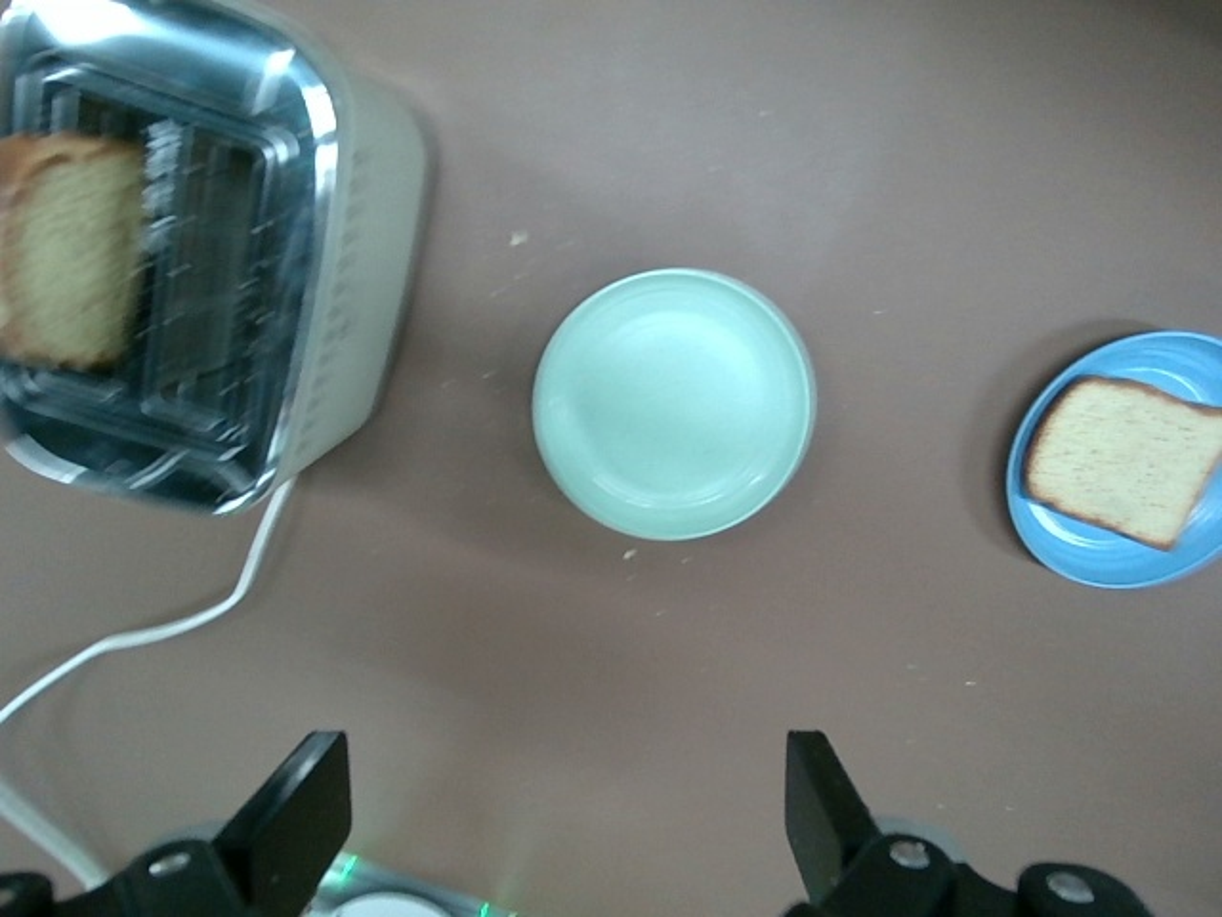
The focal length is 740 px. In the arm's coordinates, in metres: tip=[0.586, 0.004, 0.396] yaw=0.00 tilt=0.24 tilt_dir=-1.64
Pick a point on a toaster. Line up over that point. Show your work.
Toaster: pixel (287, 167)
Where the gripper would land: (610, 374)
Gap right in the picture ≈ -0.142 m
Gap up in the picture ≈ 0.137 m
Picture right, in the arm's axes = (cos(yaw), sin(yaw)) = (cos(0.00), sin(0.00)) = (1.000, 0.000)
Picture up, in the arm's axes = (-sin(yaw), cos(yaw)) = (0.000, 1.000)
Move = gap right × picture right + gap up × picture up = -0.142 × (1.000, 0.000) + 0.137 × (0.000, 1.000) = (-0.142, 0.137) m
Goal = tip + move = (0.586, 0.004) + (-0.142, 0.137) = (0.444, 0.141) m
Length of the move = √((-0.142)² + 0.137²) = 0.197 m
Already lined up (within 0.02 m)? 0.197 ≥ 0.02, so no
